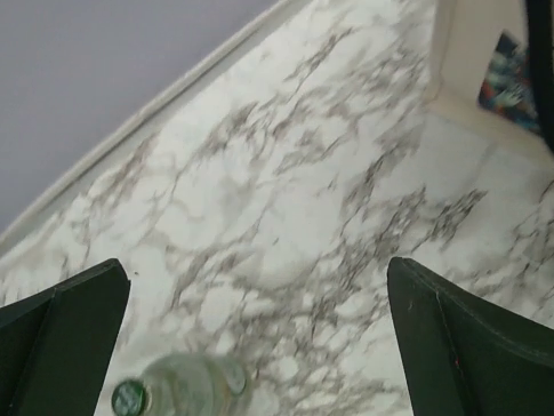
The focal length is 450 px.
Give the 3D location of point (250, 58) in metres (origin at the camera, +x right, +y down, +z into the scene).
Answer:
(-0.034, -0.191, 0.575)

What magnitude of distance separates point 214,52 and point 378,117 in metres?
0.245

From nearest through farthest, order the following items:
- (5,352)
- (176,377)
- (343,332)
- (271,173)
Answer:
(5,352), (176,377), (343,332), (271,173)

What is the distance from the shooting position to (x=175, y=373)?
33.2 cm

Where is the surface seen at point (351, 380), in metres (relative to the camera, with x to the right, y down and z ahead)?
(0.069, 0.161, 0.416)

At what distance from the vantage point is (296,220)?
48.4cm

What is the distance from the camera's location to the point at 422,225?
44.0cm

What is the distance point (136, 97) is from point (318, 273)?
13.27 inches

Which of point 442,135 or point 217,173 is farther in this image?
point 217,173

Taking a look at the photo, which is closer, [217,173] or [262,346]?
[262,346]

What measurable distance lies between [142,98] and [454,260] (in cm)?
43.3

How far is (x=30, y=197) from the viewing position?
0.614 meters

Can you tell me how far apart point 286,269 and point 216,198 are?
12.3cm

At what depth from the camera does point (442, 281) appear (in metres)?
0.117

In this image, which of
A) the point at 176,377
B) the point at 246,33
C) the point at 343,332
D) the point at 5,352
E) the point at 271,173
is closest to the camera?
the point at 5,352

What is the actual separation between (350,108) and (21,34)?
1.162 ft

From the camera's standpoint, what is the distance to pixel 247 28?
23.21 inches

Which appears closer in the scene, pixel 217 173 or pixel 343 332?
pixel 343 332

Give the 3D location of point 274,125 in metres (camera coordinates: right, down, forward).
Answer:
(-0.003, -0.098, 0.531)

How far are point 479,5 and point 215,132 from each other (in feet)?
1.094

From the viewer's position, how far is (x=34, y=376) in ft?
0.300

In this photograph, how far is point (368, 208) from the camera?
462mm

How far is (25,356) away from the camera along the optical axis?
88mm
